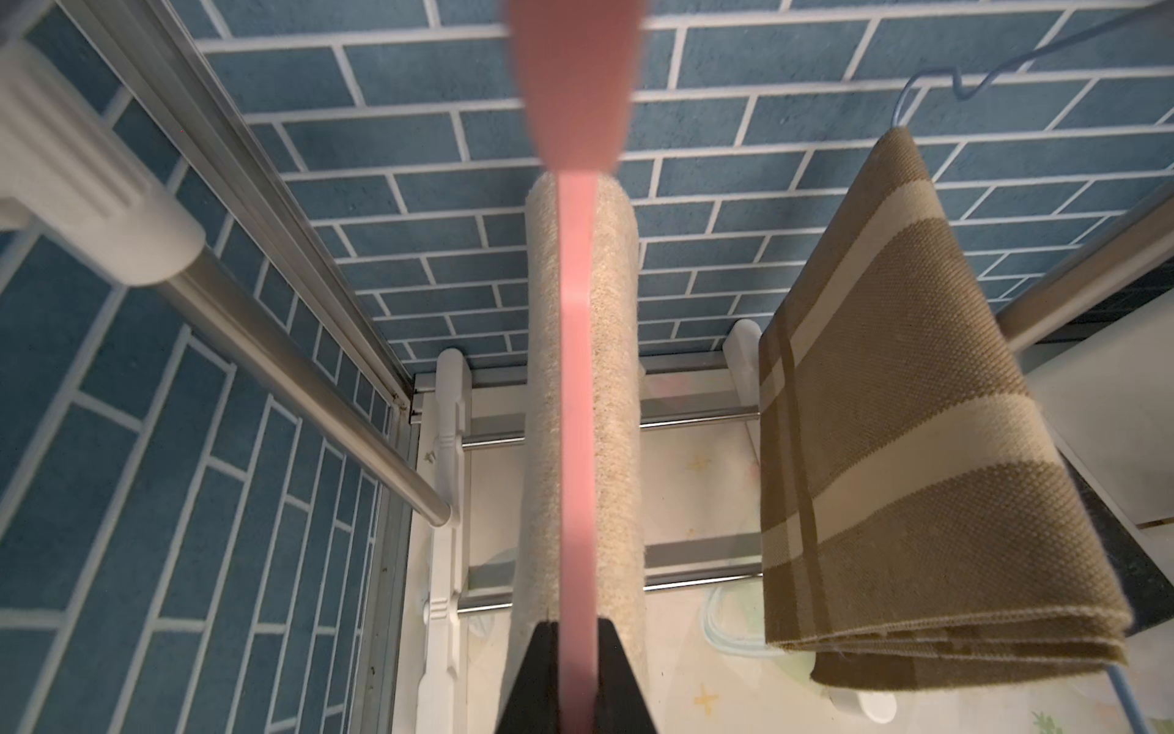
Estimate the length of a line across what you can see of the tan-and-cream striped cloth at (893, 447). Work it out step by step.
Actual size ≈ 20.0 cm
Edge pixels: (761, 508), (1026, 386)
Size in the image = √((1026 - 761)² + (508 - 386)²) = 292 px
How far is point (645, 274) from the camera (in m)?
0.446
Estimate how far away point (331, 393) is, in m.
0.209
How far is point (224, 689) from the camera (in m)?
0.281
